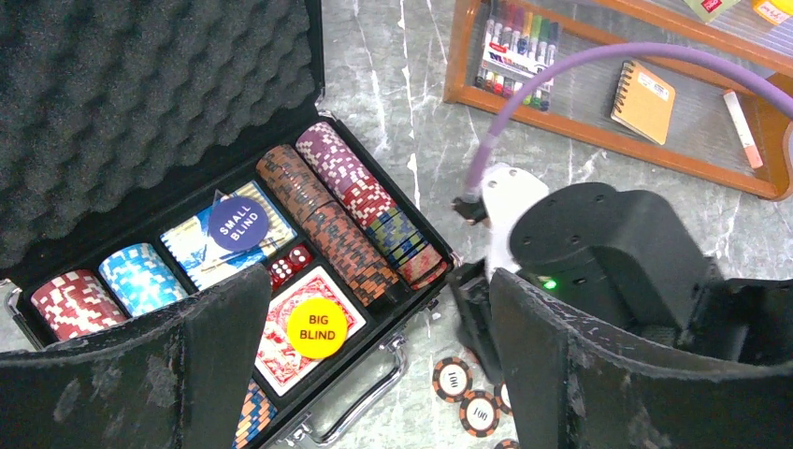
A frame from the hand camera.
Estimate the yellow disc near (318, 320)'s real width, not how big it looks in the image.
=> 4.8 cm
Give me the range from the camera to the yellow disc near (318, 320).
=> 33.1 cm
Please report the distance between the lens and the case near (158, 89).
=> 27.4 cm
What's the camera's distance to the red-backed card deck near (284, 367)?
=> 32.2 cm
